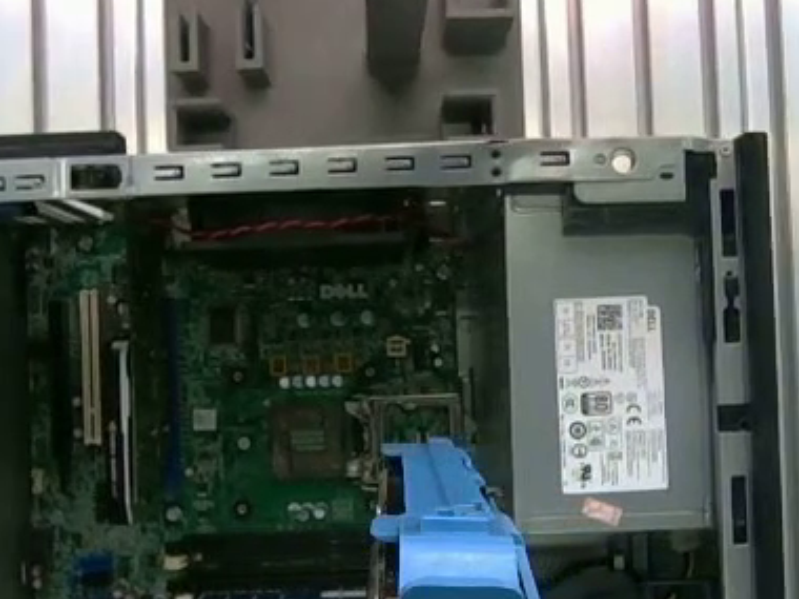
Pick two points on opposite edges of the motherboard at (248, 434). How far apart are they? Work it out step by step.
Physical size ≈ 24.3 cm
Endpoints: (31, 436), (464, 433)
Size in the image = √((464 - 31)² + (436 - 433)²) = 433 px
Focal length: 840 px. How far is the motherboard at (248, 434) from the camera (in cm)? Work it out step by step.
Distance = focal length · physical size / size in the image = 840 · 24.3 / 433 = 47.1 cm
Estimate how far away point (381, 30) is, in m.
0.417
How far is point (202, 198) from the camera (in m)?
0.327
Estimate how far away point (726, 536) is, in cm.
32.2
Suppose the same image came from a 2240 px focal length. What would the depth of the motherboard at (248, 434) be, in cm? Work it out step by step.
Distance = focal length · physical size / size in the image = 2240 · 24.3 / 433 = 125.7 cm
